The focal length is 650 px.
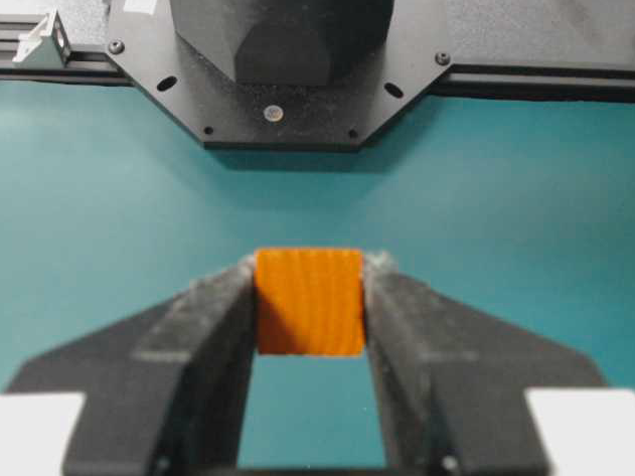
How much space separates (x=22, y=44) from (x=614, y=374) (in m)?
0.33

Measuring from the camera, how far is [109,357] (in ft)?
0.26

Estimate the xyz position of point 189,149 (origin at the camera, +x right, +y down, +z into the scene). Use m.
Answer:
(-0.067, -0.046, 0.341)

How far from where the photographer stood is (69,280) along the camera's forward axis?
0.984ft

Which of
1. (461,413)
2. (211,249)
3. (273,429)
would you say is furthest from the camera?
(211,249)

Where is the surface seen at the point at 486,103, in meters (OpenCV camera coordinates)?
(0.096, -0.077, 0.374)

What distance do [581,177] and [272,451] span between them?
0.719ft

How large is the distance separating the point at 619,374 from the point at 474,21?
214 millimetres

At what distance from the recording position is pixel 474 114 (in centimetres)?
37.0

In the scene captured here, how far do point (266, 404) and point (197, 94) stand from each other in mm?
156

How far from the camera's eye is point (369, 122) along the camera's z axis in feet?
1.08

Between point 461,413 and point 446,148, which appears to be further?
point 446,148

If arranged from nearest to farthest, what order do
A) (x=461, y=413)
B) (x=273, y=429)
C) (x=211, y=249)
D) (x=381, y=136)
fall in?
(x=461, y=413) → (x=273, y=429) → (x=211, y=249) → (x=381, y=136)

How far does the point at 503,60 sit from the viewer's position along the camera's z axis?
360 millimetres

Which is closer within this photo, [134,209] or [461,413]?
[461,413]

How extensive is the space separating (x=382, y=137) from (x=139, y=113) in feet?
0.43

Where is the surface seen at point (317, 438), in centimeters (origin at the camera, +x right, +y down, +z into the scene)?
(0.0, 8.5, 27.5)

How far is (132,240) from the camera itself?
31.3 cm

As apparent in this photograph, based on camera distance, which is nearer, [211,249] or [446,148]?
[211,249]

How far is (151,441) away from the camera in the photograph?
0.07m

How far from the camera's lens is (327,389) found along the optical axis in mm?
286

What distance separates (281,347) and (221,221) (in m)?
0.19

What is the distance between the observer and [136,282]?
0.992 ft
